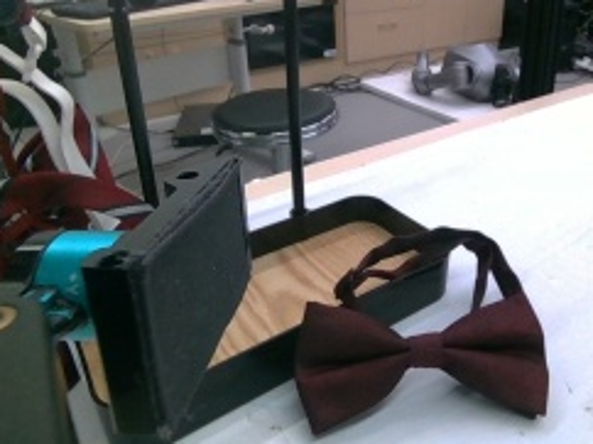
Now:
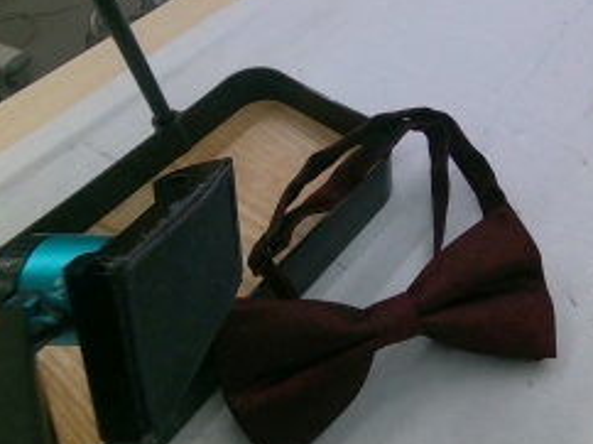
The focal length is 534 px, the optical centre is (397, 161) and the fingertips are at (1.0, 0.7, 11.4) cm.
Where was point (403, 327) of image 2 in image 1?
[429, 350]
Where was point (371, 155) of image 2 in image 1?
[431, 256]
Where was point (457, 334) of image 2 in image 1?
[468, 371]
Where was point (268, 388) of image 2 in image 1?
[325, 372]
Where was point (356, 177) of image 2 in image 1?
[417, 266]
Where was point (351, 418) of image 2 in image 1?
[375, 423]
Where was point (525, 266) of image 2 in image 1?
[530, 339]
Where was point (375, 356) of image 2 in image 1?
[405, 374]
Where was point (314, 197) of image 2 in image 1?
[386, 271]
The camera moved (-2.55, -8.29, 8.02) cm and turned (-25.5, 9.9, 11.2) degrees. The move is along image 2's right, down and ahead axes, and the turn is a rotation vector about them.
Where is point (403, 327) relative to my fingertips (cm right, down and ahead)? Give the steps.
In image 1: (429, 350)
Lens distortion: small
Corrected for the turn = (429, 350) rotated by (25.5, -9.9, -11.2) degrees = (348, 105)
Disparity in y = 105 - 327 = -222 px
Pixels from centre = 105 - 161 = -56 px
Depth = (focal length × move down - pixels from centre × move ahead) / disparity = (534 × (-8.29) - (-56) × 8.02) / (-222) = (-4426.86 - (-449.12)) / (-222) = -3977.74 / (-222) = 17.9 cm
Right of the camera = (x - centre x) × depth / focal length = (403 - 397) × 17.9 / 534 = 0.2 cm
Down from the camera = (y - centre y) × depth / focal length = (327 - 161) × 17.9 / 534 = 5.6 cm
From the fingertips = (right, down, depth) - fingertips = (0.2, 5.6, 17.9) - (1.0, 0.7, 11.4) = (-0.8, 4.9, 6.5) cm
Between the fingers? no
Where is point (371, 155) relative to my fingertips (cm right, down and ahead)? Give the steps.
In image 1: (431, 256)
Lens distortion: small
Corrected for the turn = (431, 256) rotated by (25.5, -9.9, -11.2) degrees = (331, 15)
Disparity in y = 15 - 155 = -140 px
Pixels from centre = 15 - 161 = -146 px
Depth = (focal length × move down - pixels from centre × move ahead) / disparity = (534 × (-8.29) - (-146) × 8.02) / (-140) = (-4426.86 - (-1170.92)) / (-140) = -3255.94 / (-140) = 23.3 cm
Right of the camera = (x - centre x) × depth / focal length = (371 - 397) × 23.3 / 534 = -1.1 cm
Down from the camera = (y - centre y) × depth / focal length = (155 - 161) × 23.3 / 534 = -0.3 cm
From the fingertips = (right, down, depth) - fingertips = (-1.1, -0.3, 23.3) - (1.0, 0.7, 11.4) = (-2.1, -1.0, 11.9) cm
Between the fingers? no
